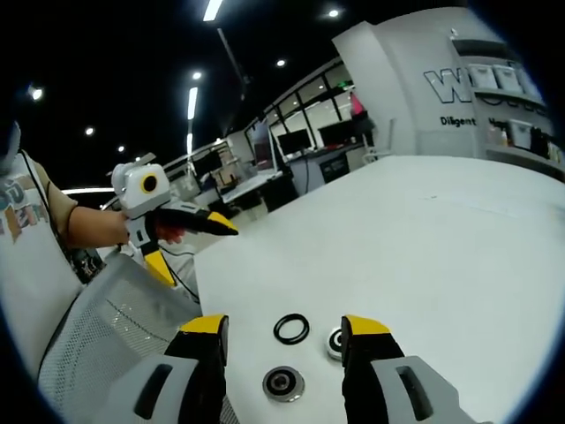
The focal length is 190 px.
Estimate the distance from the camera to point x=409, y=147. Reply in plain English.
Point x=409, y=147 sits about 165 centimetres away.
Estimate the distance from the camera to point x=400, y=136. Reply in plain English.
Point x=400, y=136 sits about 168 centimetres away.
Estimate the distance from the camera to point x=357, y=125. Reply in plain English.
Point x=357, y=125 sits about 203 centimetres away.
Estimate the distance from the camera to point x=308, y=151. Reply in plain English.
Point x=308, y=151 sits about 260 centimetres away.
Estimate the distance from the camera to point x=397, y=92. Reply in plain English.
Point x=397, y=92 sits about 142 centimetres away.
Estimate the distance from the camera to point x=436, y=233. Reply in plain English.
Point x=436, y=233 sits about 27 centimetres away.
Compute the depth of point x=363, y=248 in camera coordinates. Reply in plain English.
I'd estimate 32 centimetres.
Between point x=357, y=125 and point x=436, y=233, how far is it? Reply in plain English.
That's roughly 227 centimetres.
